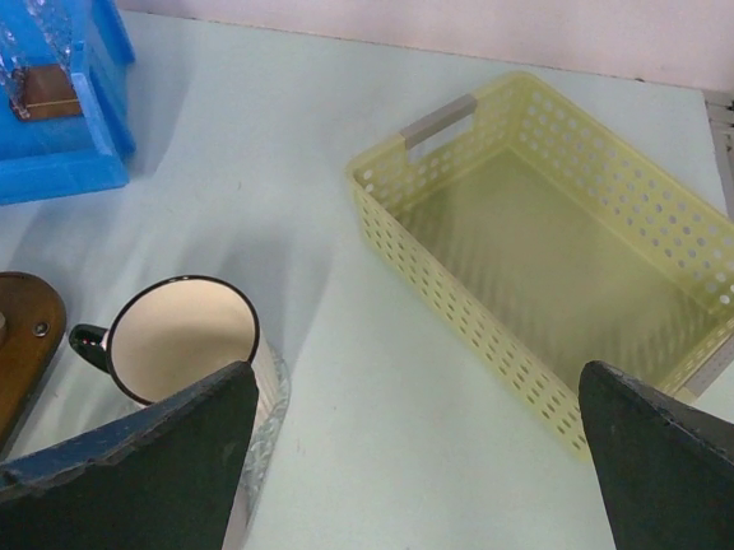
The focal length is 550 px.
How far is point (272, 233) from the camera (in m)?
0.488
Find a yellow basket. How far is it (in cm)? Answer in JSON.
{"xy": [572, 260], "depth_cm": 49.0}
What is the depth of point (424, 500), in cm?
38.4
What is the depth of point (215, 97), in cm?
57.0
